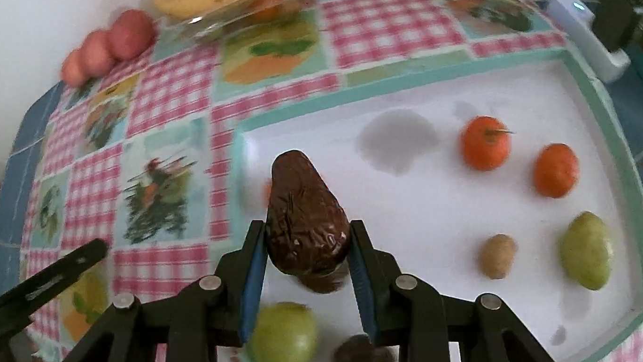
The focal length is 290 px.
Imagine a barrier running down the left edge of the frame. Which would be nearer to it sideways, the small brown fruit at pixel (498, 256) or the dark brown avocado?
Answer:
the dark brown avocado
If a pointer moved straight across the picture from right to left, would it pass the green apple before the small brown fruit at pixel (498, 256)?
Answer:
no
